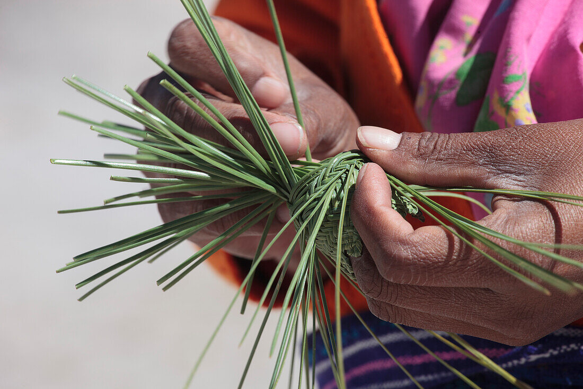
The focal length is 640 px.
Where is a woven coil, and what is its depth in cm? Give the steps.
Position in the image: (331, 220)
Opposite edges: (325, 160), (354, 279)
Apparent size = √((354 − 325)² + (279 − 160)²) = 122 px
True size ≈ 5.0 cm
Depth = focal length × true size ÷ apparent size = 640 × 5.0 ÷ 122 = 26.2 cm
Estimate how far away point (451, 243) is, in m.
0.235
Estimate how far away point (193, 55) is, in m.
0.328
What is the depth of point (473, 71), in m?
0.320
